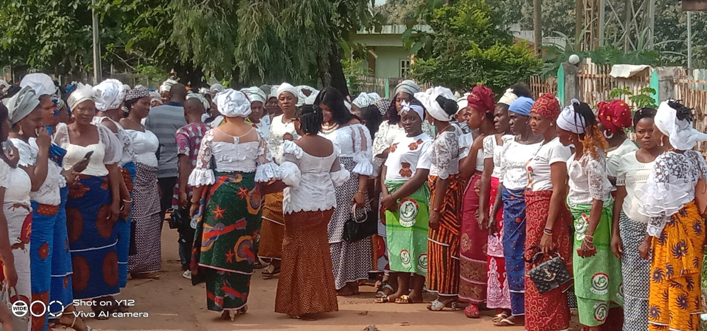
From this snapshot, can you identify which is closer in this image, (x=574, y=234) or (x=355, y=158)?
(x=574, y=234)

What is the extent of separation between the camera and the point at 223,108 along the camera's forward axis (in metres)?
6.84

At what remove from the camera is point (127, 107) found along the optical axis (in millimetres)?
8695

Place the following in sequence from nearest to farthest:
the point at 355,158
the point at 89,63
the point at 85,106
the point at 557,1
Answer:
the point at 85,106 → the point at 355,158 → the point at 89,63 → the point at 557,1

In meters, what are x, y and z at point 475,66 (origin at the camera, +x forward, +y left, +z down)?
(21.03, -2.99, -2.41)

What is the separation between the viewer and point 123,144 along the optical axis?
7.44m

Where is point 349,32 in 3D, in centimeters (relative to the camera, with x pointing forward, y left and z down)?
(1830, 8, -282)

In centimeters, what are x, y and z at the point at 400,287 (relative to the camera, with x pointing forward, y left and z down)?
(800, -43, 113)

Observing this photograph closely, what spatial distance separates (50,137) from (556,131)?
3.48 m

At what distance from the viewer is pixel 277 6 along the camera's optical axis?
17141 millimetres

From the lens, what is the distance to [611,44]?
29781 mm

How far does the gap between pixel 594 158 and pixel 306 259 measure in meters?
2.59

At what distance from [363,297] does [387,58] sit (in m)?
29.5

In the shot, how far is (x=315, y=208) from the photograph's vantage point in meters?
7.10

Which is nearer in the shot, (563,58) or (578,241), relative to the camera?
(578,241)

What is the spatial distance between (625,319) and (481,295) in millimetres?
1605

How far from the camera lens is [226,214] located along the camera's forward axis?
688cm

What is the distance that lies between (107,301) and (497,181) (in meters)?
3.43

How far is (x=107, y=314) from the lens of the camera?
728cm

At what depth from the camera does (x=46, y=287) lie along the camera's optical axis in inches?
220

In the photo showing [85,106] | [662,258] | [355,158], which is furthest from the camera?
[355,158]

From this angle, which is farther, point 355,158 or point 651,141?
point 355,158

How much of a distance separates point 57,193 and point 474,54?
631 inches
